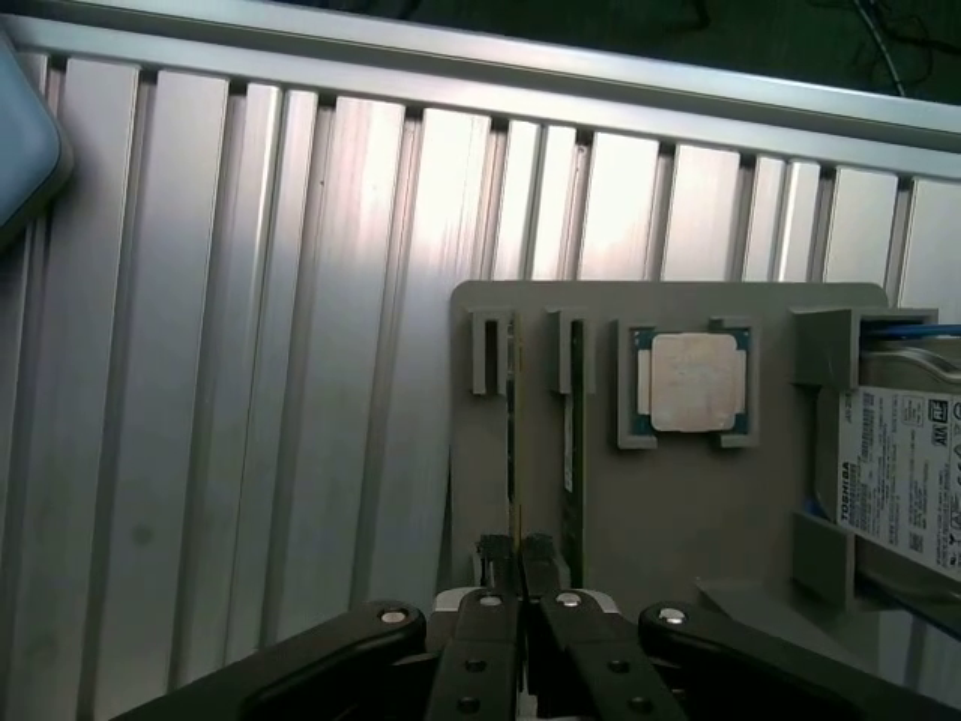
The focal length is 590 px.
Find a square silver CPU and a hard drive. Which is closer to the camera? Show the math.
Square silver CPU: pixel (694, 380), depth ≈ 25.9 cm
Hard drive: pixel (901, 482), depth ≈ 21.8 cm
Comparison: 21.8 < 25.9
Closer to the camera: hard drive
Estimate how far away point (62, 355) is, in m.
0.264
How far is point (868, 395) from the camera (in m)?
0.235
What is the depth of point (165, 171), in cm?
26.5
